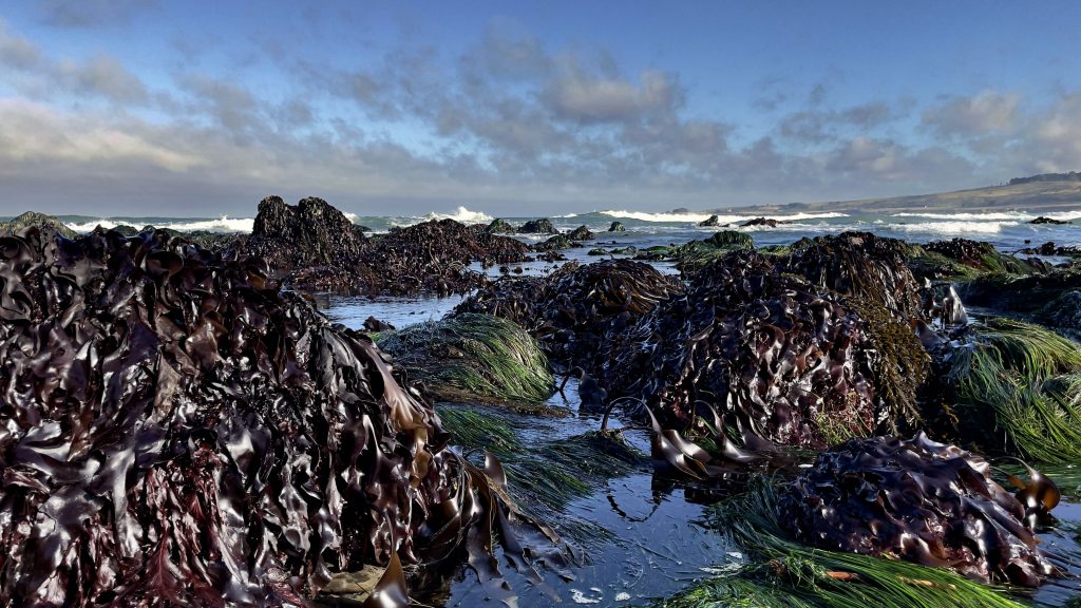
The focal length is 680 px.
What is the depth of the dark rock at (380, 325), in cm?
641.8
